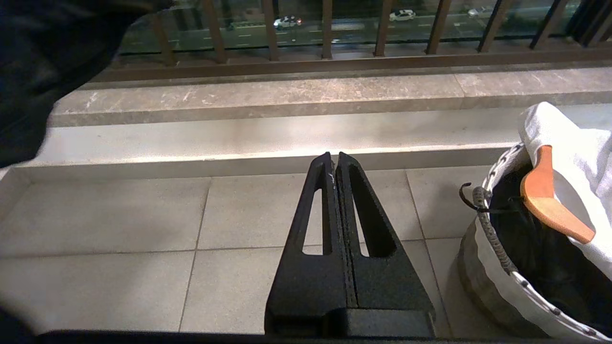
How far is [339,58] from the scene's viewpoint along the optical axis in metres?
0.744

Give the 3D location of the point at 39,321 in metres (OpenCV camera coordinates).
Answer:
(-0.601, 0.339, 0.700)

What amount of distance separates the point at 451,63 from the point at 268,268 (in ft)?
2.175

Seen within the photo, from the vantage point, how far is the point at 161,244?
811mm

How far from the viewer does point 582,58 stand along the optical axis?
74.8cm

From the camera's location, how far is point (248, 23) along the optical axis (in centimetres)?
71.8

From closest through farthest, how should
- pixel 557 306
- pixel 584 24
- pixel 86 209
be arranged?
pixel 557 306 → pixel 584 24 → pixel 86 209

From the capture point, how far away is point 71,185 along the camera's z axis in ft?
3.074

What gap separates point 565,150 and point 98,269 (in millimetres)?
1022

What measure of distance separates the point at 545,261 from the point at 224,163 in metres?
0.752

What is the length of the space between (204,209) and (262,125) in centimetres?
28.7

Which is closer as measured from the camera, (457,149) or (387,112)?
(387,112)

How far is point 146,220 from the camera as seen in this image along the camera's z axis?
2.809ft

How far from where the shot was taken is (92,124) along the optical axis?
75.4cm

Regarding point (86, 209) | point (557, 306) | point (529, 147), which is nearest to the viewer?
point (557, 306)

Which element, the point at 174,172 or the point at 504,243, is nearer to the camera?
the point at 504,243

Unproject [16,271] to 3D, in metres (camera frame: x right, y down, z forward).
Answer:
(-0.731, 0.250, 0.782)

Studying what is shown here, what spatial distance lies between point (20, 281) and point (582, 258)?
45.69 inches

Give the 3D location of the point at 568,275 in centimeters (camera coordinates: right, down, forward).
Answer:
(38.5, 15.1, 45.0)

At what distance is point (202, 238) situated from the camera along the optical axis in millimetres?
818

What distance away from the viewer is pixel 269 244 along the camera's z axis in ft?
2.619

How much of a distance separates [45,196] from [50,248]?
193 mm

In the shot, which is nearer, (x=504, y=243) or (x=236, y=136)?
(x=504, y=243)
